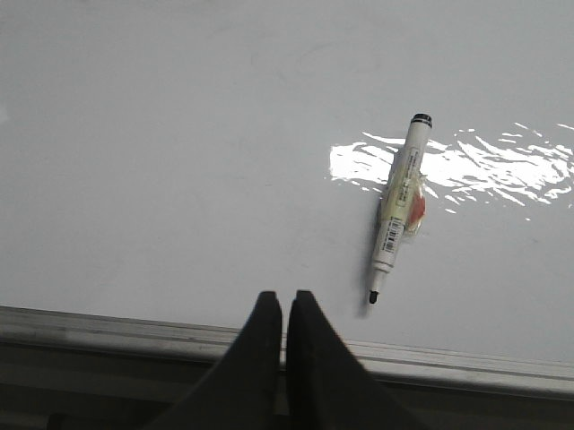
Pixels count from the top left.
Tell me how far into the scene the spot at (511, 77) sits, measured from the camera. [mm]
Estimated at 366 mm.
Tell me how far into the scene the marker near (399, 210) sits, measured from the camera. [mm]
Estimated at 298 mm.
Tell me how far into the scene the spot at (385, 380) sits, measured from the camera. [mm]
Estimated at 278 mm.
Tell me how far into the scene the spot at (3, 154) sits, measured from the camera. [mm]
Estimated at 335 mm.
Tell me how far into the scene the spot at (428, 106) sits, measured from the camera. [mm]
Estimated at 356 mm.
Tell me how far into the scene the spot at (236, 159) sits, measured from the camera. [mm]
Estimated at 336 mm.
What depth would a depth sensor at the camera report for the spot at (412, 274) in mm?
Its depth is about 308 mm.
Can you tell how far the spot at (137, 276) is from the camera in mm?
It's about 305 mm away.
